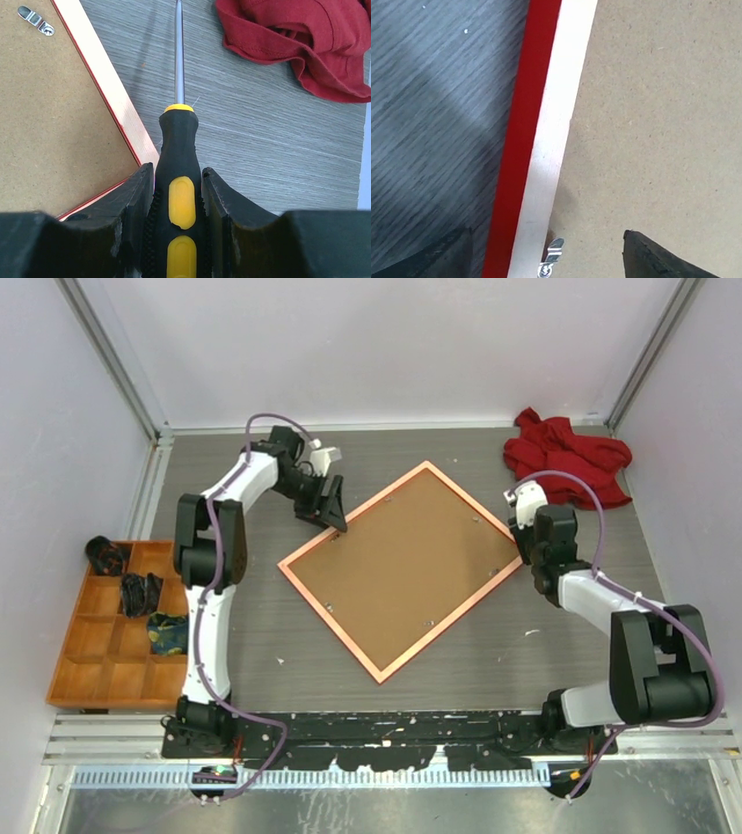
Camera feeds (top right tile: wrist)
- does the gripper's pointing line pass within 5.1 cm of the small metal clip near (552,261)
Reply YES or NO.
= YES
